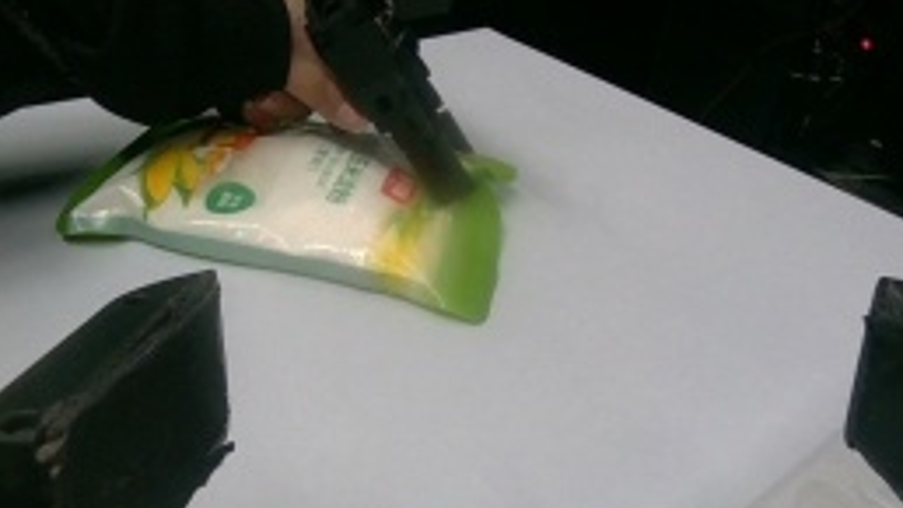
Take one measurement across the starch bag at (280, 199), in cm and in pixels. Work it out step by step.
True span ≈ 22.2 cm
Edges: (105, 163), (499, 244)
Span in the image = √((499 − 105)² + (244 − 163)²) = 402 px
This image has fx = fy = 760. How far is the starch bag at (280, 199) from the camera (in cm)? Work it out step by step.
Distance from the camera = focal length × true span ÷ span in the image = 760 × 22.2 ÷ 402 = 42.0 cm
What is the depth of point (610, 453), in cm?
30.5
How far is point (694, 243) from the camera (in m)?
0.445
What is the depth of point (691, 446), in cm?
31.3
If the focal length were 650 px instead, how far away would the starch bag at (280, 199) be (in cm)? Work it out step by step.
Distance from the camera = focal length × true span ÷ span in the image = 650 × 22.2 ÷ 402 = 35.9 cm
